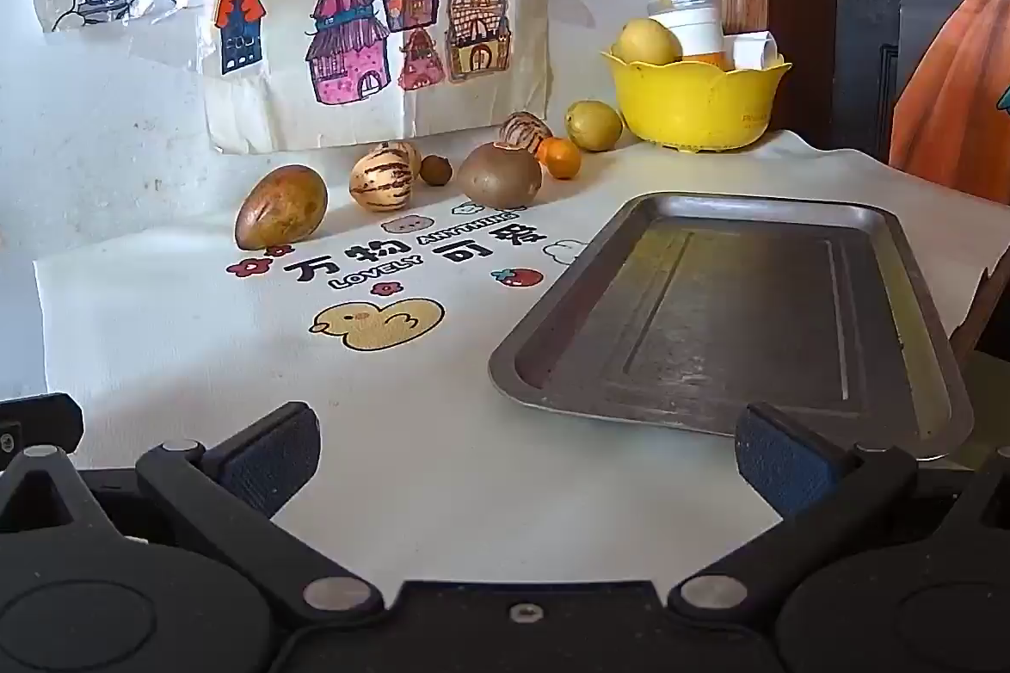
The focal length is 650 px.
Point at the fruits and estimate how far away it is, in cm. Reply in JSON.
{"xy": [383, 182], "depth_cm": 48.0}
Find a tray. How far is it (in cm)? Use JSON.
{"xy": [734, 315], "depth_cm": 33.1}
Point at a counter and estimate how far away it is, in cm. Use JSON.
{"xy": [434, 435], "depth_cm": 24.8}
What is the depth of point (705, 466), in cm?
22.4
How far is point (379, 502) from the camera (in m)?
0.21
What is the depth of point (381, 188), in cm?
48.1
